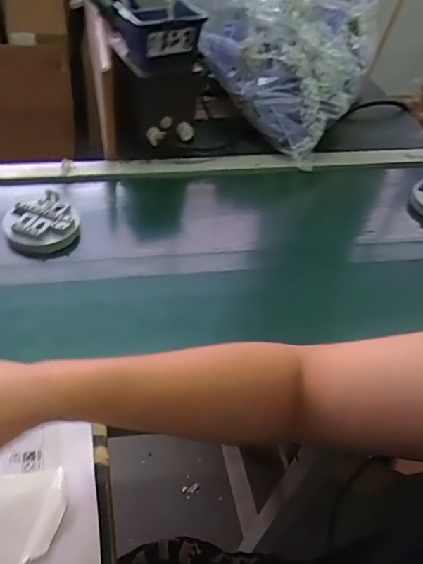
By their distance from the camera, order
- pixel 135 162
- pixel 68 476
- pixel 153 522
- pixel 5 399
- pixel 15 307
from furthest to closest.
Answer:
pixel 153 522 > pixel 135 162 > pixel 15 307 > pixel 68 476 > pixel 5 399

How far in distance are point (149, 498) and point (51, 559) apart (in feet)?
2.782

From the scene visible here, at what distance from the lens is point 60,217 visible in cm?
63.0

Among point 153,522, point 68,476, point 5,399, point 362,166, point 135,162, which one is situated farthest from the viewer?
point 153,522

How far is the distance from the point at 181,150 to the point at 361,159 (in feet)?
1.028

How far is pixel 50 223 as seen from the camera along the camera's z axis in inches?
24.31

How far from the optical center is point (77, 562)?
30.8 cm

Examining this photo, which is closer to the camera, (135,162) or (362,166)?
(135,162)

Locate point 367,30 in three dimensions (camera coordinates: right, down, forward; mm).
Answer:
(231, -370, 865)

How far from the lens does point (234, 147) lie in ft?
2.817

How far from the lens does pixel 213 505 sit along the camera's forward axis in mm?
1107

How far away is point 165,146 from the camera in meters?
0.802

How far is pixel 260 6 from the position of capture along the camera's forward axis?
844mm

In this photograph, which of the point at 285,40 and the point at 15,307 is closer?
the point at 15,307

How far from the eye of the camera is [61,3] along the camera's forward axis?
2120 millimetres

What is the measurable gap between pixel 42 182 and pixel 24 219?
0.129 metres

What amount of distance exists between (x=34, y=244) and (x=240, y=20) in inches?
20.61

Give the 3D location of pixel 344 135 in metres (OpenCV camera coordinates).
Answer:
(0.232, -0.246, 0.959)

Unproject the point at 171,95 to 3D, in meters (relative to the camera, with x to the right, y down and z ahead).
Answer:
(-0.075, -0.284, 0.820)

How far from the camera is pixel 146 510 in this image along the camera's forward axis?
1065 millimetres

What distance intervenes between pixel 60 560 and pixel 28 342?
30.6cm

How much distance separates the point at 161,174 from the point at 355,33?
372mm

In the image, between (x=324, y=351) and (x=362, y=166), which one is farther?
(x=362, y=166)
